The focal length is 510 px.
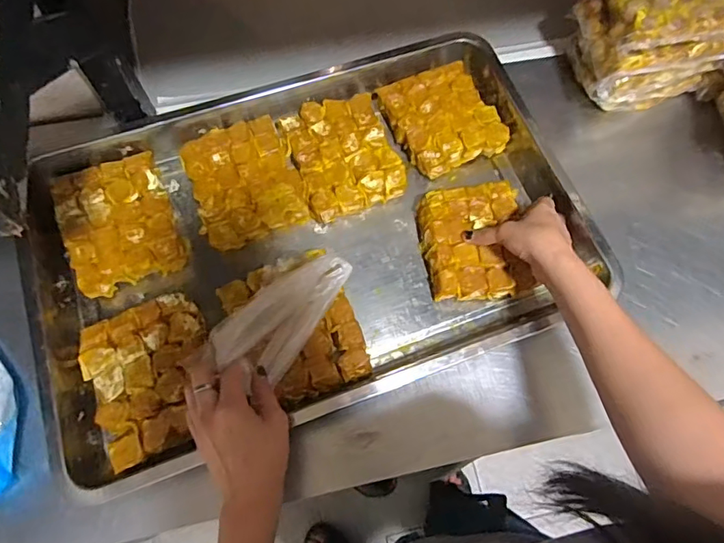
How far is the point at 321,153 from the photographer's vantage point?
595 millimetres

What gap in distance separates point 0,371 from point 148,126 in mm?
313

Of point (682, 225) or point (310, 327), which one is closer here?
point (310, 327)

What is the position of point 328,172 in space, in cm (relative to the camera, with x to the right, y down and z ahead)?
(-3.8, -11.3, 58.7)

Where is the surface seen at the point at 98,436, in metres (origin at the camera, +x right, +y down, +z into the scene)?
(-0.257, 0.161, 0.505)

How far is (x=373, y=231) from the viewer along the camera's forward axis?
0.598m

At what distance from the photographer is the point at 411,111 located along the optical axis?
61.5 cm

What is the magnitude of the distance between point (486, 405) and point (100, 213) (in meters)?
0.465

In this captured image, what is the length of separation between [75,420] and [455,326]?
395mm

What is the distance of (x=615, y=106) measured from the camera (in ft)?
2.117

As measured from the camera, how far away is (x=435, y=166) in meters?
0.605

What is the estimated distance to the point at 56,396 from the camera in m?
0.491

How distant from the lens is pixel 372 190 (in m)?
0.586

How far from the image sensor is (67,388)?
50.3 centimetres

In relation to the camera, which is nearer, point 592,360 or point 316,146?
point 592,360

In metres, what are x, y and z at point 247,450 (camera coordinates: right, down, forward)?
(-0.092, 0.143, 0.411)

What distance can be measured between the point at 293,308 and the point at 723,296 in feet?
1.587

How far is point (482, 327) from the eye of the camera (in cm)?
56.4

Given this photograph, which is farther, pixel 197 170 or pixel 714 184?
pixel 714 184

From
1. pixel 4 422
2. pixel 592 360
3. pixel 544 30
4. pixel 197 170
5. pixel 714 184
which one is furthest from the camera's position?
pixel 544 30

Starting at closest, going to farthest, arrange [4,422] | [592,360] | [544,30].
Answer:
[592,360]
[4,422]
[544,30]

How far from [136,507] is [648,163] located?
71.9 centimetres

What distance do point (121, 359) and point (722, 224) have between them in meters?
0.703
